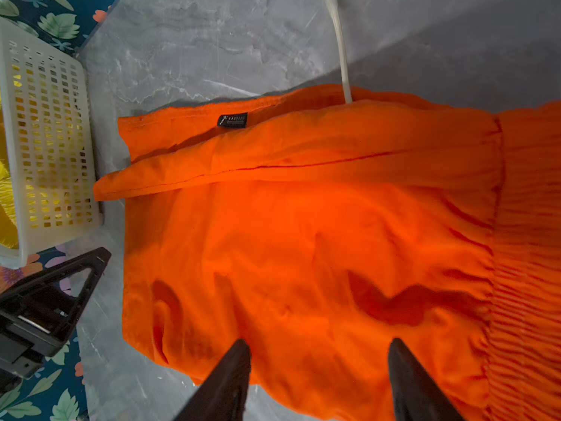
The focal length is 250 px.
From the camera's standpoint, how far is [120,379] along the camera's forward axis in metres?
0.513

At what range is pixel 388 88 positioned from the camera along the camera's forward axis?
0.171 m

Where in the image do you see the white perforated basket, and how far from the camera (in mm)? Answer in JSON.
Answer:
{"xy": [51, 145], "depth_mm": 436}

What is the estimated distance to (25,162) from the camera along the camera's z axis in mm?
405

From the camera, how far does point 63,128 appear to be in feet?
1.480

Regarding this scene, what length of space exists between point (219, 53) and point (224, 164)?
12.9 cm

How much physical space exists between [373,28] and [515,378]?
217mm

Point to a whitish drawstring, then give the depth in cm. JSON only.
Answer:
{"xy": [340, 40], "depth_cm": 18.8}

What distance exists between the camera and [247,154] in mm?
203

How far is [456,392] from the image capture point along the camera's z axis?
127 mm

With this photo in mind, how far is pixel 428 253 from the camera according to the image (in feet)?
0.470

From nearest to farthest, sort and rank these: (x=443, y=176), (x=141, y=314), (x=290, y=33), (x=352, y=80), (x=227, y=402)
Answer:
(x=227, y=402) < (x=443, y=176) < (x=352, y=80) < (x=290, y=33) < (x=141, y=314)

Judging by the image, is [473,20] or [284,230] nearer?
[473,20]

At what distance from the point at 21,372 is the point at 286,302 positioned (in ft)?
0.788

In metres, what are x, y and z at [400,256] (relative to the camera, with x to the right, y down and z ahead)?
(0.079, 0.028, 0.157)

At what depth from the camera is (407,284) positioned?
154 mm

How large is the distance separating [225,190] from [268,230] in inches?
2.72

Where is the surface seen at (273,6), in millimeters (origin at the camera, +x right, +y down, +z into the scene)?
(-6, -174, 230)

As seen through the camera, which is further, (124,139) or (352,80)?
(124,139)
